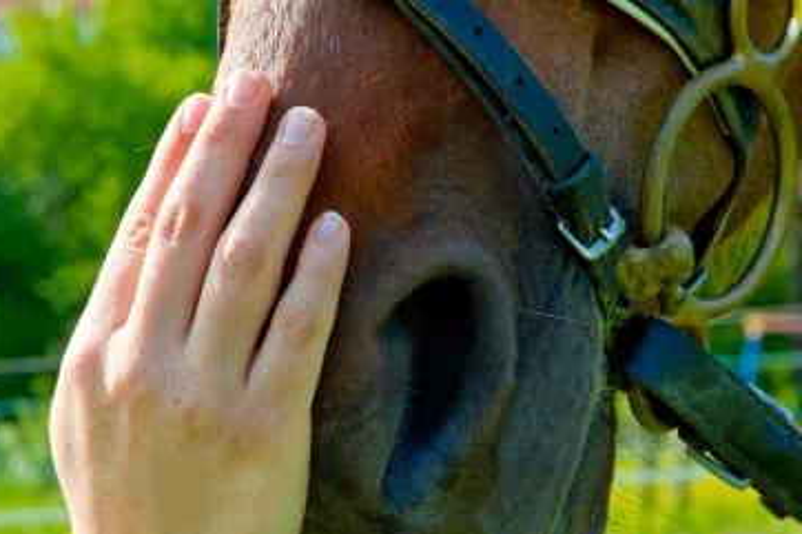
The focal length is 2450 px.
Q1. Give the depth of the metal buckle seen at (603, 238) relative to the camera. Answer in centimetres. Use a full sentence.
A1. Judging by eye, the metal buckle seen at (603, 238) is 77.9 cm from the camera.

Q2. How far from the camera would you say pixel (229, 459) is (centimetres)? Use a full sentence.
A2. Relative to the camera, pixel (229, 459) sits at a depth of 73.6 cm.

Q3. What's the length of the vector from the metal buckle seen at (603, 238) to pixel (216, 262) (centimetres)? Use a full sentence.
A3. The distance separating the metal buckle seen at (603, 238) and pixel (216, 262) is roughly 13.2 cm.

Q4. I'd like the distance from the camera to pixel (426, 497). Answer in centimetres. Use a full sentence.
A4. Measured from the camera, pixel (426, 497) is 73.4 cm away.

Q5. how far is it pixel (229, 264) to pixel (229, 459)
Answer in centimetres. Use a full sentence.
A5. A string stretched from pixel (229, 264) to pixel (229, 459) would measure 5.9 cm.

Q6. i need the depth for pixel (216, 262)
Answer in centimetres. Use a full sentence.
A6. In camera coordinates, pixel (216, 262) has a depth of 72.9 cm.

